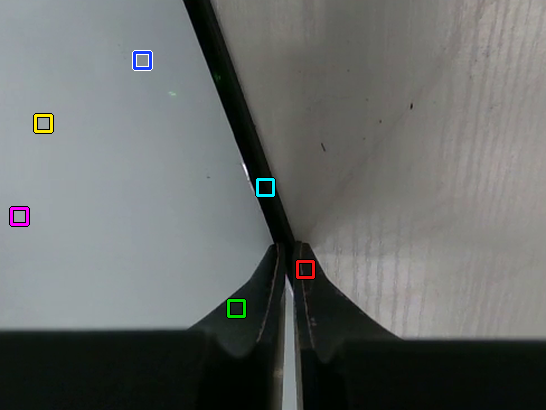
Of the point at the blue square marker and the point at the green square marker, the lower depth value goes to the point at the green square marker.
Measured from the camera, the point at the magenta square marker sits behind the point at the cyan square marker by 0.035m.
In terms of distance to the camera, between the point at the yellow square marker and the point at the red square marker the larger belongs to the point at the yellow square marker.
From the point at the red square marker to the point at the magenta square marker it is 0.127m.
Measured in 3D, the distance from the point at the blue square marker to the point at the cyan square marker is 0.054m.
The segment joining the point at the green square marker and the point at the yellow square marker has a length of 0.106m.
